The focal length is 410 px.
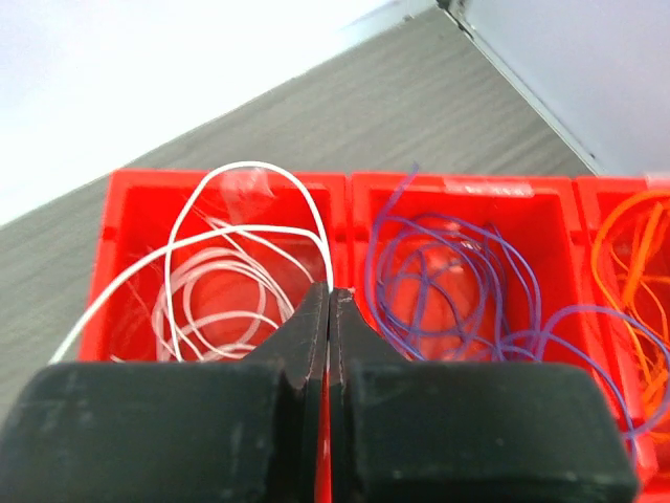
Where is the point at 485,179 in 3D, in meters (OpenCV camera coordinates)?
(0.077, -0.037, 0.212)

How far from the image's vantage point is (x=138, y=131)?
0.306 m

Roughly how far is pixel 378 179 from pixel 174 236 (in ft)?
0.402

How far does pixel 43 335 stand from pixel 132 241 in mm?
108

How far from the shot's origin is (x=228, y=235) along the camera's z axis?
10.23 inches

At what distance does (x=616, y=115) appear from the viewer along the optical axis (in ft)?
1.093

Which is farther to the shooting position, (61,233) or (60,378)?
(61,233)

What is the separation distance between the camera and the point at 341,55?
13.23 inches

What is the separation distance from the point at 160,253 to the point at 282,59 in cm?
19.5

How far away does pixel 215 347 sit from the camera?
251mm

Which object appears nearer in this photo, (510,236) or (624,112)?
(510,236)

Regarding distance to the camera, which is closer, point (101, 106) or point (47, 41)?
point (47, 41)

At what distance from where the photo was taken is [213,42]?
293mm

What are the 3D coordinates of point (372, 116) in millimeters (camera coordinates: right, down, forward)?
(28, -104, 317)

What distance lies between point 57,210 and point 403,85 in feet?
0.891

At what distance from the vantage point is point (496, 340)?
25.6 cm

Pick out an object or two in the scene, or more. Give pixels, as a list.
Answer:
- white cable (252, 163)

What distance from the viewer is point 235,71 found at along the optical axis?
325 mm
